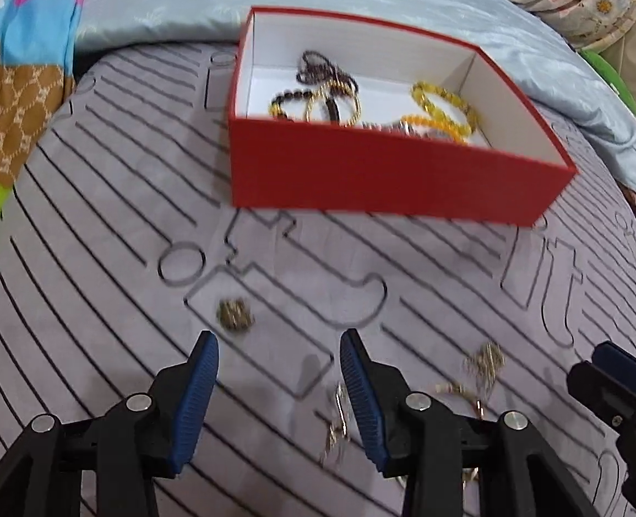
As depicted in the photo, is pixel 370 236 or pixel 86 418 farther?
pixel 370 236

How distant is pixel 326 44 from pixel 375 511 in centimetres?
34.6

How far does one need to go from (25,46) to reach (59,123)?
148 mm

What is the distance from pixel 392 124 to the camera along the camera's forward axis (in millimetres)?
260

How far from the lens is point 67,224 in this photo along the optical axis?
6.51 inches

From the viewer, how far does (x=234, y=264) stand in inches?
6.91

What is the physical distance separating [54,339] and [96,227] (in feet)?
0.233

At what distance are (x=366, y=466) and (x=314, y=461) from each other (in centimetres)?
2.5

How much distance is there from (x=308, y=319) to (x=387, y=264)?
0.057 m

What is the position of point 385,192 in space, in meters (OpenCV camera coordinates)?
(0.039, -0.037, 0.190)

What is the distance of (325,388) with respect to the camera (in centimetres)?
15.2

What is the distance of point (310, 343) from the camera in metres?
0.162

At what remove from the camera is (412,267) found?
0.193m

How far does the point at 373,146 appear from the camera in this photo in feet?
0.517

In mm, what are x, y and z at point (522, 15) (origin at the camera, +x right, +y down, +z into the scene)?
(679, -742, 712)

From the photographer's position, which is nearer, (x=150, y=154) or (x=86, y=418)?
(x=86, y=418)

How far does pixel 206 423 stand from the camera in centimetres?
13.3

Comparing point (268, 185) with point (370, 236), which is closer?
point (268, 185)

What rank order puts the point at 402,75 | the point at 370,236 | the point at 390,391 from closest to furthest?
the point at 390,391, the point at 370,236, the point at 402,75

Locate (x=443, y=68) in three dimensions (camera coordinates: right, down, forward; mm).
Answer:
(135, -191, 292)

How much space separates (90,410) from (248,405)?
7.7cm

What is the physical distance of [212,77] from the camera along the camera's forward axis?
10.26 inches

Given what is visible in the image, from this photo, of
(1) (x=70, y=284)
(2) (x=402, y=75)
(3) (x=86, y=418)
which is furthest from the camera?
(2) (x=402, y=75)
